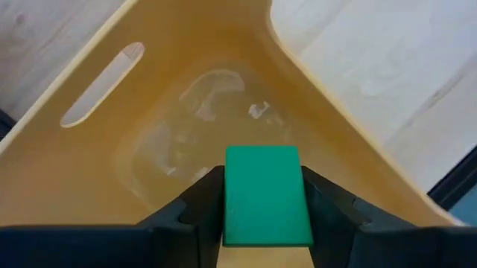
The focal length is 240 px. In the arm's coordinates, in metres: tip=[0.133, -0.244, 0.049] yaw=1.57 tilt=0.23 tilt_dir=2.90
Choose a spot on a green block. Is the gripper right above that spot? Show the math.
Green block: at (267, 218)
Where the gripper would land: (262, 178)
Gap right in the picture ~ -0.002 m
Gap up in the picture ~ -0.007 m
Picture right, in the arm's axes = (cos(yaw), sin(yaw)) = (cos(1.57), sin(1.57)) = (0.001, 1.000)
Picture up, in the arm's axes = (-sin(yaw), cos(yaw)) = (-1.000, 0.001)
Move = gap right * picture right + gap up * picture up = -0.002 * (0.001, 1.000) + (-0.007) * (-1.000, 0.001) = (0.007, -0.002) m
New position = tip + move = (0.133, -0.244) + (0.007, -0.002) = (0.140, -0.246) m
Length of the move = sqrt(0.007**2 + (-0.002)**2) = 0.007 m
Lined up (within 0.02 m)? 0.007 < 0.02, so yes
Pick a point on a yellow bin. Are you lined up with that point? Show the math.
Yellow bin: at (218, 90)
Where the gripper would land: (262, 178)
Gap right in the picture ~ -0.022 m
Gap up in the picture ~ 0.042 m
Picture right, in the arm's axes = (cos(yaw), sin(yaw)) = (cos(1.57), sin(1.57)) = (0.001, 1.000)
Picture up, in the arm's axes = (-sin(yaw), cos(yaw)) = (-1.000, 0.001)
Move = gap right * picture right + gap up * picture up = -0.022 * (0.001, 1.000) + 0.042 * (-1.000, 0.001) = (-0.042, -0.022) m
New position = tip + move = (0.133, -0.244) + (-0.042, -0.022) = (0.091, -0.266) m
Length of the move = sqrt((-0.042)**2 + (-0.022)**2) = 0.047 m
Lined up (within 0.02 m)? 0.047 >= 0.02, so no
